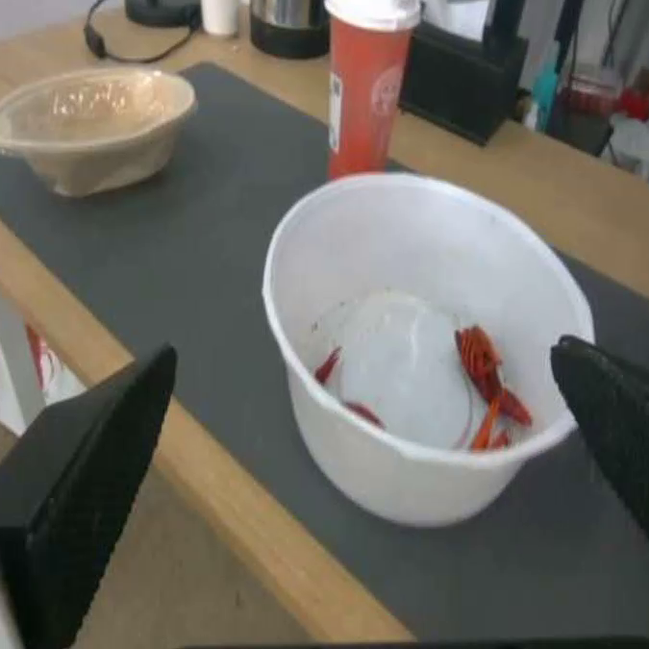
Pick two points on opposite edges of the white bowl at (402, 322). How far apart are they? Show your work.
True size ≈ 22.2 cm
Endpoints: (298, 202), (524, 461)
Size in the image = √((524 - 298)² + (461 - 202)²) = 344 px
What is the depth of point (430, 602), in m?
0.30
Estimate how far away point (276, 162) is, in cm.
60.8
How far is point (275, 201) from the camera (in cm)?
55.2
